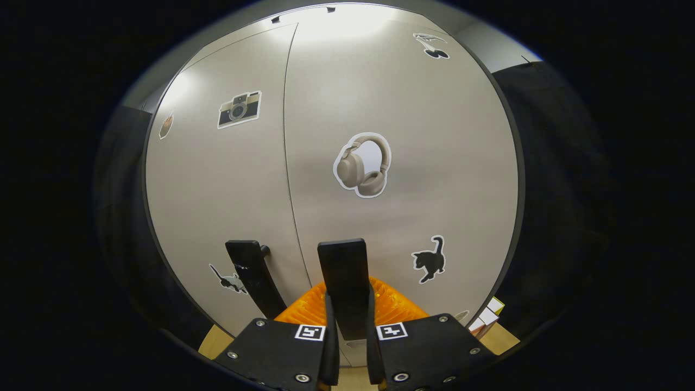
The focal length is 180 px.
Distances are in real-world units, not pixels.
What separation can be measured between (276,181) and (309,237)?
6.1cm

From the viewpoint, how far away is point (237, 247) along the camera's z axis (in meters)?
0.110

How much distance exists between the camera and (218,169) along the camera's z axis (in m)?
0.129

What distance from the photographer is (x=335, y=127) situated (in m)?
0.132

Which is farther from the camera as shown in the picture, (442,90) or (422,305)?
(422,305)

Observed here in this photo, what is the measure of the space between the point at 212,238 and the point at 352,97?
210 mm

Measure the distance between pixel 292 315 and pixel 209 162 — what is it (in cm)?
16.6

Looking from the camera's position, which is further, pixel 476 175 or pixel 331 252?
pixel 476 175

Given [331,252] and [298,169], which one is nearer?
[331,252]

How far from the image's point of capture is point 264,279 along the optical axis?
11.7cm

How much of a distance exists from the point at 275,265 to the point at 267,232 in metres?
0.041

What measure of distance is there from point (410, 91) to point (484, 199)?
146 mm

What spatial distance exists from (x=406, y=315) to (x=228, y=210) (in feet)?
0.570

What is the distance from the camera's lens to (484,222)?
5.81 inches

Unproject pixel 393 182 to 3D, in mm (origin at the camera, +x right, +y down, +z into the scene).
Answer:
(37, -16, 139)

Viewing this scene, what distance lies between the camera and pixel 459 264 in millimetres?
153

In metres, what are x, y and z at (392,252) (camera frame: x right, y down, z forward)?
(0.040, 0.054, 0.147)

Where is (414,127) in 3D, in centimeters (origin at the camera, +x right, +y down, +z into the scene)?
(5.8, -7.2, 13.4)

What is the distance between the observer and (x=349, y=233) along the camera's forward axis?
0.472 ft

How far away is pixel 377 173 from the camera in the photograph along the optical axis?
0.138 m

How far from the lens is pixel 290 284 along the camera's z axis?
0.514ft
